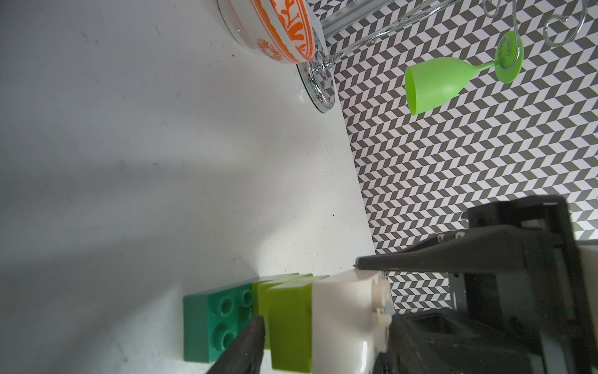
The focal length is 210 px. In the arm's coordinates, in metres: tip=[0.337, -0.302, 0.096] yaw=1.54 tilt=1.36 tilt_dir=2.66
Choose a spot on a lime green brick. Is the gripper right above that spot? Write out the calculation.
Lime green brick: at (289, 296)
Going straight down, the gripper lands at: (318, 319)
Gap right in the picture ≈ -0.010 m
Gap up in the picture ≈ 0.008 m
Picture right, in the arm's axes = (cos(yaw), sin(yaw)) = (cos(1.54), sin(1.54)) = (0.031, 1.000)
Picture up, in the arm's axes = (-sin(yaw), cos(yaw)) = (-1.000, 0.031)
Move = gap right × picture right + gap up × picture up = -0.010 × (0.031, 1.000) + 0.008 × (-1.000, 0.031) = (-0.008, -0.010) m
Goal = tip + move = (0.337, -0.302) + (-0.008, -0.010) = (0.329, -0.312) m
Length of the move = √((-0.008)² + (-0.010)²) = 0.013 m
Lined up (within 0.02 m)? 0.013 < 0.02, so yes
